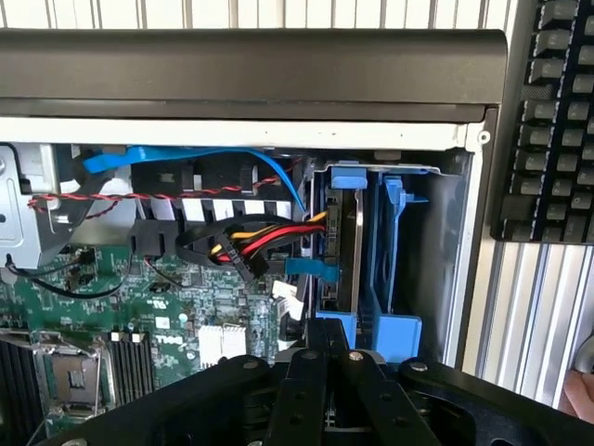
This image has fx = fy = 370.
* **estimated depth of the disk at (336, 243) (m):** 0.18
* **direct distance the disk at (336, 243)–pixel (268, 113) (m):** 0.07
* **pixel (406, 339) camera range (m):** 0.19
